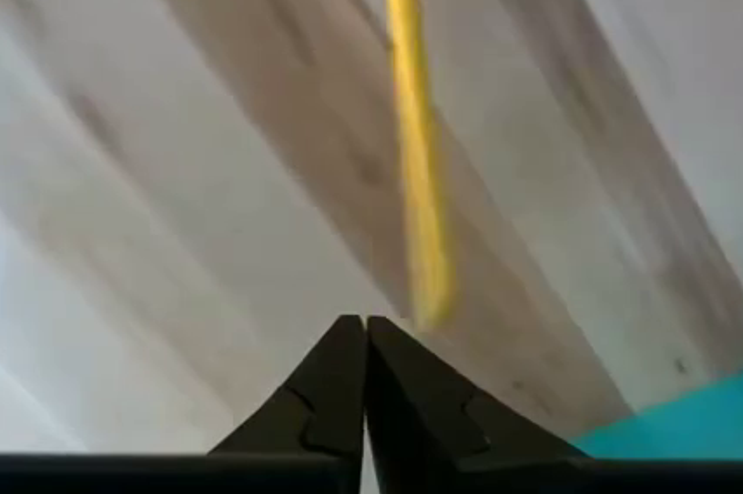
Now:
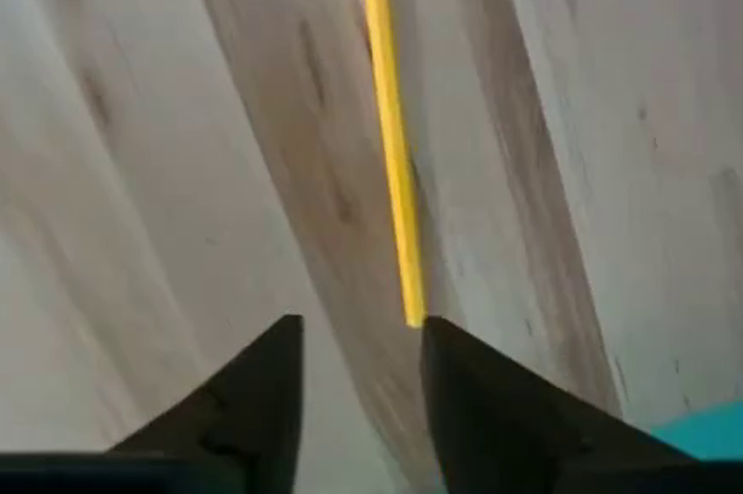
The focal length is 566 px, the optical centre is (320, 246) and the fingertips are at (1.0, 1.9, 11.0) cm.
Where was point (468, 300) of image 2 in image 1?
[537, 242]
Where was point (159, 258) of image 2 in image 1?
[195, 257]
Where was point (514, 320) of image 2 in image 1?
[601, 251]
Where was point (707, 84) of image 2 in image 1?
out of view
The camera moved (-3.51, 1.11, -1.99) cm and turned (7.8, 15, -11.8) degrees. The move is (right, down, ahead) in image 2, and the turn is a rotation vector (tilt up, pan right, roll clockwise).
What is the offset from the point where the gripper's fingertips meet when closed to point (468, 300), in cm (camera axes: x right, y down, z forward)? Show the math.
In image 1: (537, 242)
Lens distortion: small
Corrected for the turn = (537, 242) rotated by (-7.8, -15, 11.8) degrees = (370, 345)
Shift in x = 370 - 468 = -98 px
Pixels from centre = 370 - 320 = 50 px
Depth = (focal length * move right - pixels from centre * move ahead) / shift = (566 * (-3.51) - 50 * (-1.99)) / (-98) = (-1986.66 - (-99.5)) / (-98) = -1887.16 / (-98) = 19.3 cm
Right of the camera = (x - centre x) * depth / focal length = (468 - 320) * 19.3 / 566 = 5.0 cm
Down from the camera = (y - centre y) * depth / focal length = (300 - 246) * 19.3 / 566 = 1.8 cm
Offset = (right, down, depth) - fingertips = (5.0, 1.8, 19.3) - (1.0, 1.9, 11.0) = (4.0, -0.1, 8.3) cm
Between the fingers? no
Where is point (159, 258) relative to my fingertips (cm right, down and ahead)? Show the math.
In image 1: (195, 257)
Lens distortion: small
Corrected for the turn = (195, 257) rotated by (-7.8, -15, 11.8) degrees = (17, 294)
Shift in x = 17 - 159 = -142 px
Pixels from centre = 17 - 320 = -303 px
Depth = (focal length * move right - pixels from centre * move ahead) / shift = (566 * (-3.51) - (-303) * (-1.99)) / (-142) = (-1986.66 - 602.97) / (-142) = -2589.63 / (-142) = 18.2 cm
Right of the camera = (x - centre x) * depth / focal length = (159 - 320) * 18.2 / 566 = -5.2 cm
Down from the camera = (y - centre y) * depth / focal length = (258 - 246) * 18.2 / 566 = 0.4 cm
Offset = (right, down, depth) - fingertips = (-5.2, 0.4, 18.2) - (1.0, 1.9, 11.0) = (-6.2, -1.5, 7.2) cm
Between the fingers? no
